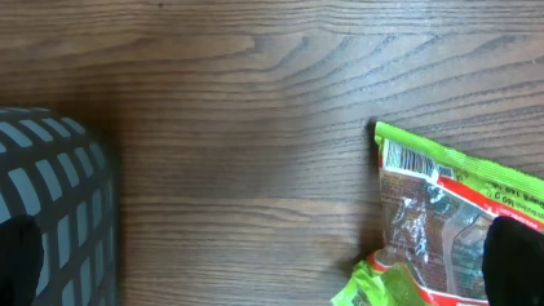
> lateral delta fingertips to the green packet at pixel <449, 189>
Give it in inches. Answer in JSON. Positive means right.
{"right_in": 5.0}
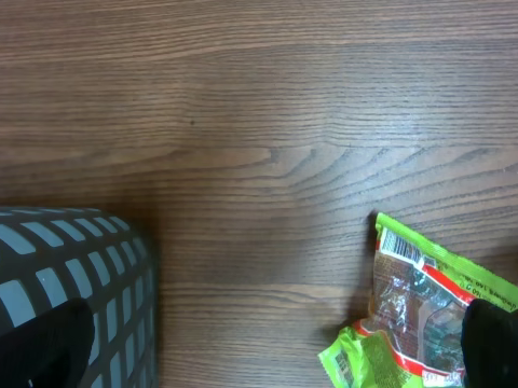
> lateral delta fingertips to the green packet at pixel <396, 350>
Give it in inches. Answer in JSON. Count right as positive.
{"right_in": 3.8}
